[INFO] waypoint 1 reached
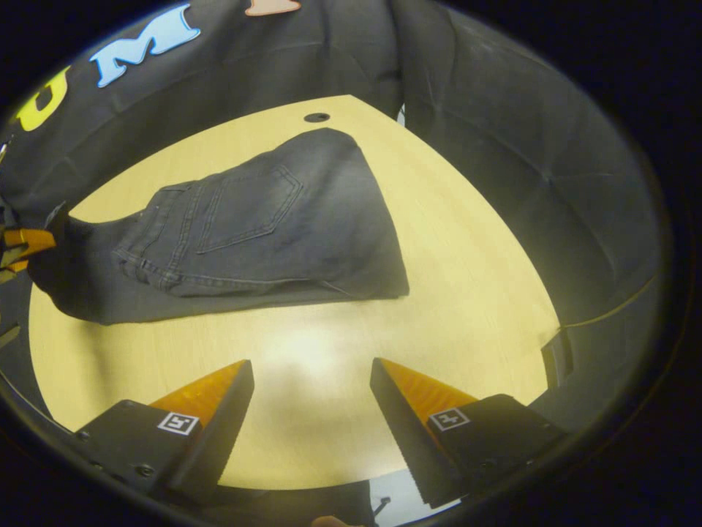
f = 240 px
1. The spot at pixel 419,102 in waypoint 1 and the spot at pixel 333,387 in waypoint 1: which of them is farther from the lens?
the spot at pixel 419,102 in waypoint 1
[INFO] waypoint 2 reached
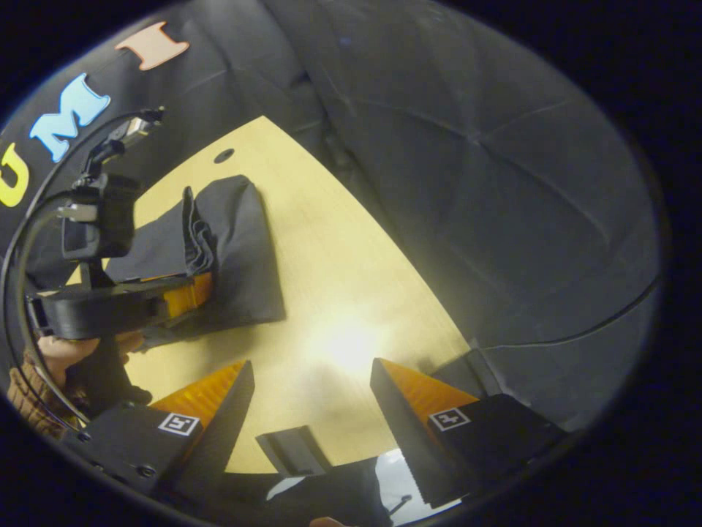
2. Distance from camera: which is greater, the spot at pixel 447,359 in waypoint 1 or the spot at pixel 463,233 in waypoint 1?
the spot at pixel 463,233 in waypoint 1
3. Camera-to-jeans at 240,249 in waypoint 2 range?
around 265 mm
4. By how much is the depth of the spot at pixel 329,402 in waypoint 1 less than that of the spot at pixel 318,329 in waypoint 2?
41 mm
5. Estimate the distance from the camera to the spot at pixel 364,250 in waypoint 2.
around 247 mm
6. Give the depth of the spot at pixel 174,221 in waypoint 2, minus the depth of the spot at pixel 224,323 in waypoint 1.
77 mm
